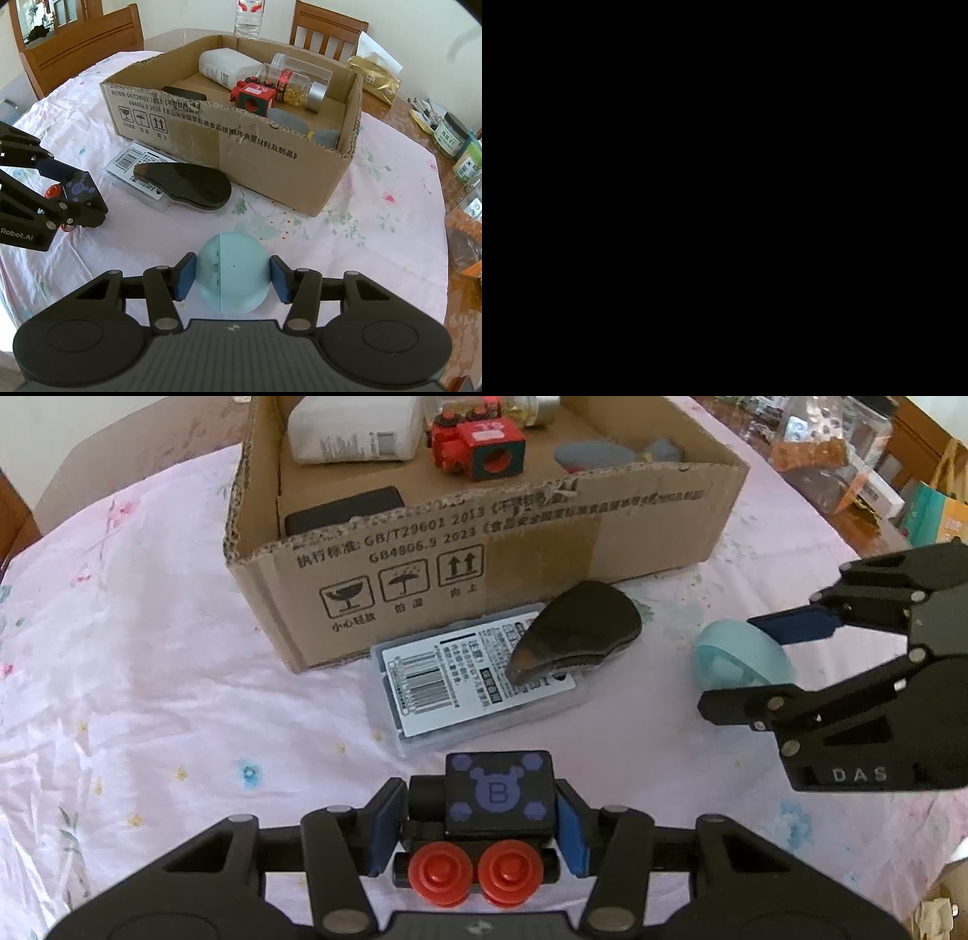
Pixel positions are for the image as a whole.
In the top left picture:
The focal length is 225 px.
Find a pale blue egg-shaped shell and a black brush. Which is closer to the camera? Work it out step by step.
Pale blue egg-shaped shell: at (232, 271), depth ~ 12.7 cm
Black brush: at (184, 187), depth ~ 18.3 cm
Compare the depths: 12.7 < 18.3
Answer: pale blue egg-shaped shell
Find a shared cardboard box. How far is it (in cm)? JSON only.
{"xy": [271, 169], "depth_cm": 17.0}
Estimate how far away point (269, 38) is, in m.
1.012
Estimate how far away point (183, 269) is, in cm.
10.8
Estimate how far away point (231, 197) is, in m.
0.203
